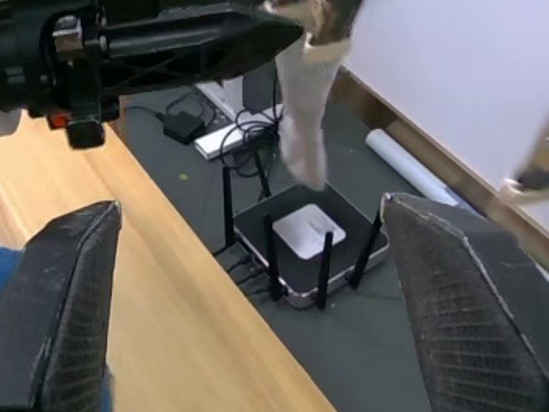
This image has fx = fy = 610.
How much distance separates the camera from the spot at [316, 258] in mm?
1138 mm.
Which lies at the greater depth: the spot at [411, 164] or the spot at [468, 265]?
The spot at [411, 164].
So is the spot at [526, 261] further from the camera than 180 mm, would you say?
No.
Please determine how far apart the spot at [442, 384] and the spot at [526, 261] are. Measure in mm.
21 mm.
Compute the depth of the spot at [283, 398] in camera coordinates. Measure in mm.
341 mm.
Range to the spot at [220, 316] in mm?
376 mm.
